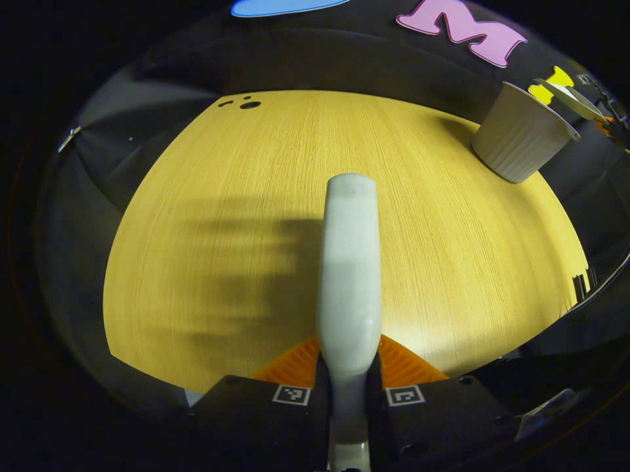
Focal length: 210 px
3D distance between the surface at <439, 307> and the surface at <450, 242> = 10 centimeters
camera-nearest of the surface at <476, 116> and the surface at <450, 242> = the surface at <450, 242>
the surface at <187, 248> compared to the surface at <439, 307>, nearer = the surface at <439, 307>
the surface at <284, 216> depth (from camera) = 25 centimeters
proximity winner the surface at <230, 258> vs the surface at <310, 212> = the surface at <230, 258>
